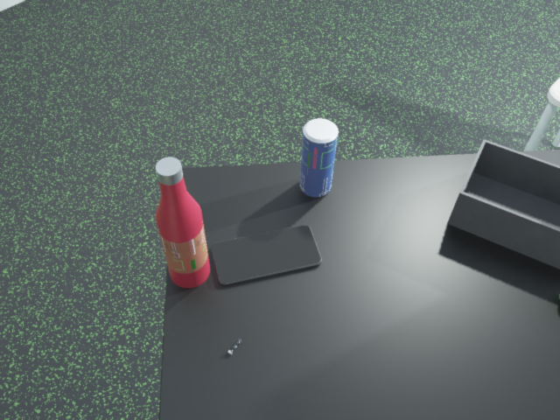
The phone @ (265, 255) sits 86cm from the camera.
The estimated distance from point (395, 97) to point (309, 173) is 136cm.
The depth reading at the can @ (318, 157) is 86cm.
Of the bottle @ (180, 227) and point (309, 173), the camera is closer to the bottle @ (180, 227).
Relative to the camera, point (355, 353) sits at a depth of 78cm.
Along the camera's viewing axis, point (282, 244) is 88cm out.
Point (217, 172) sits 98cm from the camera.
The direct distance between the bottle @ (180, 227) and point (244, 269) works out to 16cm.
